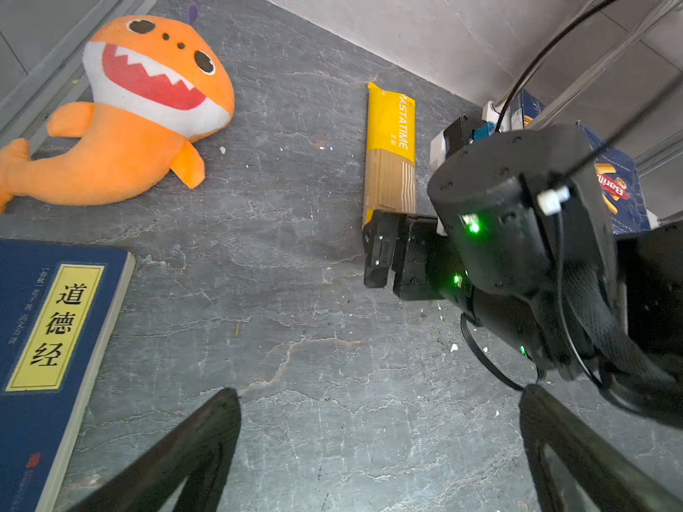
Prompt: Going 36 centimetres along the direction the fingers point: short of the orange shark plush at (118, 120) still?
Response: No

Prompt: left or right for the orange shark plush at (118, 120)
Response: Left

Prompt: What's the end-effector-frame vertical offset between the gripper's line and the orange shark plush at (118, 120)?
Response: Up by 6.4 centimetres

